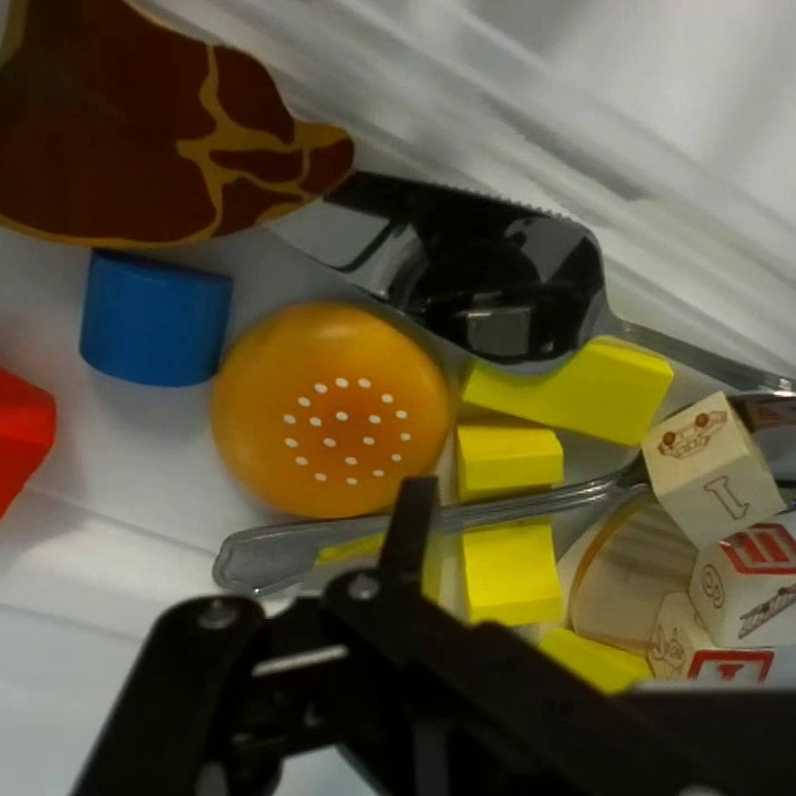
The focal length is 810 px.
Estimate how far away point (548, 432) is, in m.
0.26
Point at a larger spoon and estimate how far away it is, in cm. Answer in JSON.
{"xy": [508, 275], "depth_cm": 22.7}
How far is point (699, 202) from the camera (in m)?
0.25
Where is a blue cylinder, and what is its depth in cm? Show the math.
Pixel: (156, 321)
Opposite edges: (139, 383), (166, 262)
Size in pixels = sqrt((166 - 139)^2 + (383 - 262)^2) = 124 px
True size: about 3.4 cm
Distance from the camera = focal length * true size / size in pixels = 810 * 3.4 / 124 = 22.2 cm
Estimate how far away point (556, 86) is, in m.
0.23
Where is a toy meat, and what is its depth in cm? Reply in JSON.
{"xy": [121, 133], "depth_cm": 19.5}
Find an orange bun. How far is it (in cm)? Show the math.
Pixel: (330, 410)
Opposite edges: (223, 362), (435, 468)
Size in pixels = sqrt((435 - 223)^2 + (468 - 362)^2) = 237 px
True size: about 7.0 cm
Distance from the camera = focal length * true size / size in pixels = 810 * 7.0 / 237 = 23.9 cm
